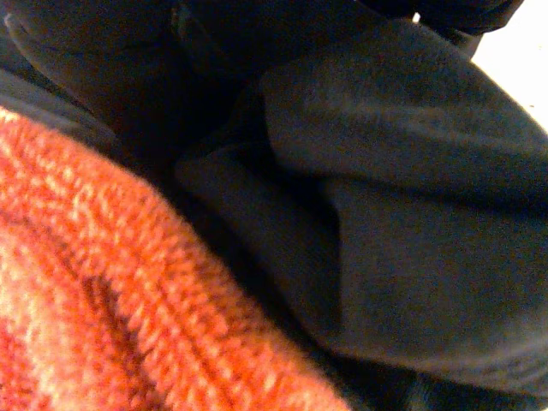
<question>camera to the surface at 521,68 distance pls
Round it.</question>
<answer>52 centimetres</answer>
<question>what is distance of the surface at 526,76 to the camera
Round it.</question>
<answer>52 centimetres</answer>
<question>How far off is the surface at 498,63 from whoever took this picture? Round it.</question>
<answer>53 centimetres</answer>
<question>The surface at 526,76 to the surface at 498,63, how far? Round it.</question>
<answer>4 centimetres</answer>
